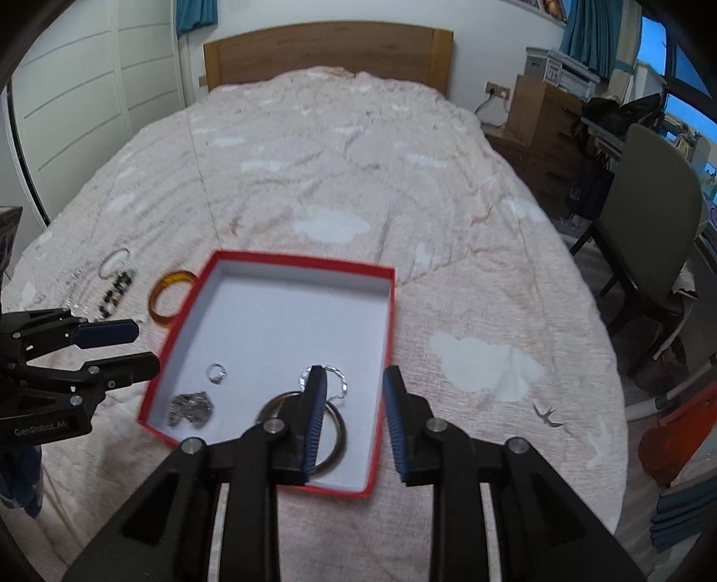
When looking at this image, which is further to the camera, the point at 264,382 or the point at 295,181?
the point at 295,181

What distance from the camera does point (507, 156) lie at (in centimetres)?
119.8

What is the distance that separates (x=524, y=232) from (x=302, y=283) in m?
0.333

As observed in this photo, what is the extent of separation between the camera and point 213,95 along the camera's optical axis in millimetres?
1061

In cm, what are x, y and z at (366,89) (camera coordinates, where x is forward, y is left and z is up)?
(93.5, -5.4, 92.4)

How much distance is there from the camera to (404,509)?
16.2cm

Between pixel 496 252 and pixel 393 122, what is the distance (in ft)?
2.099

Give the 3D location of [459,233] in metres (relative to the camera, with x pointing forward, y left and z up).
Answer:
(0.365, -0.149, 0.098)

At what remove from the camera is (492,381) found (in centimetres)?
22.2

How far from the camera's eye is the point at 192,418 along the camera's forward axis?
199 mm

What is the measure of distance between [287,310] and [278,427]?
0.685 feet

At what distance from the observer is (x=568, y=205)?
3.567ft

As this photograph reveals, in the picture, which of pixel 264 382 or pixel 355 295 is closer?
pixel 264 382

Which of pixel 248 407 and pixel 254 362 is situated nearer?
pixel 248 407

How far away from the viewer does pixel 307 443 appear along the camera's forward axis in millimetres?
75

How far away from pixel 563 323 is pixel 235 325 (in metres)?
0.366

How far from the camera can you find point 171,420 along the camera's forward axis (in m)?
0.198
